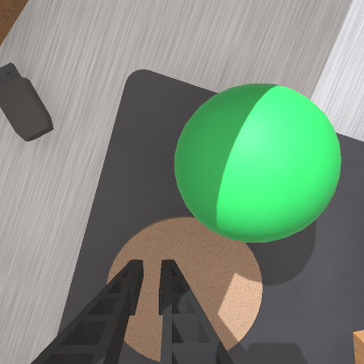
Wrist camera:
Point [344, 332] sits 16.2 cm from the camera.
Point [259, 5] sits 13.5 cm from the camera.
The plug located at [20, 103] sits 12.2 cm from the camera.
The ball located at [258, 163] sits 7.6 cm from the camera.
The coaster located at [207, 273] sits 14.5 cm from the camera.
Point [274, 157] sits 7.6 cm from the camera.
